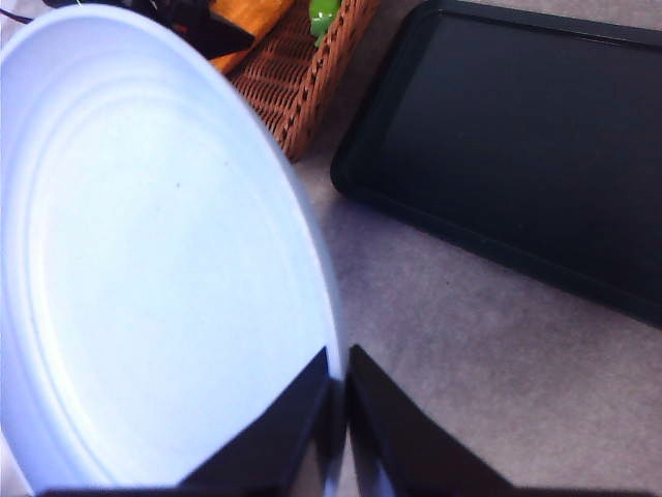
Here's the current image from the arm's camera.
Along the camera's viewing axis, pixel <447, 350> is 29cm out.
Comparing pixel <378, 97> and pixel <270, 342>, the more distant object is pixel <378, 97>.
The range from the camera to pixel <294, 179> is 11cm.
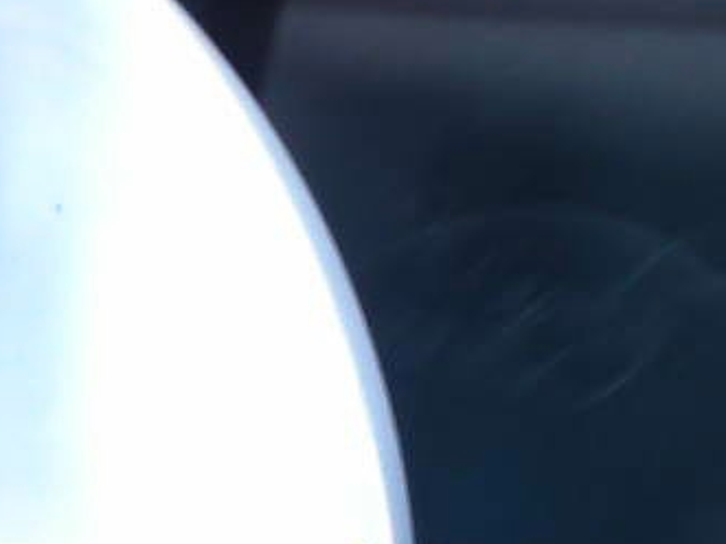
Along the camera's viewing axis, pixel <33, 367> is 17cm out.
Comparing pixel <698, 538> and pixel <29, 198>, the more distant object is pixel <698, 538>.
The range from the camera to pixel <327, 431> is 13cm.
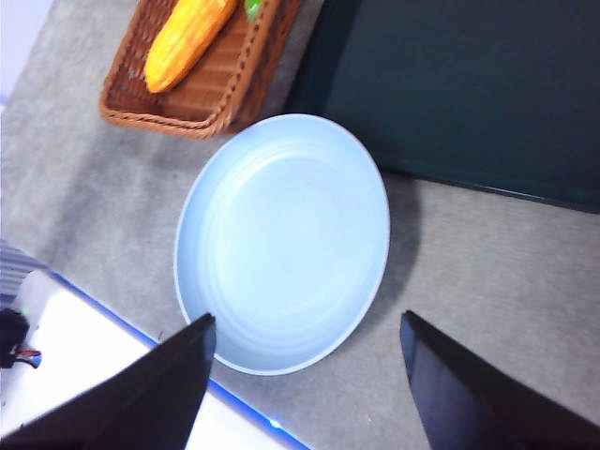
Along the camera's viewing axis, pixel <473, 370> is 9cm out.
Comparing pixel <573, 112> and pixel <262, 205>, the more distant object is pixel <262, 205>.
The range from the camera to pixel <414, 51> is 33cm.
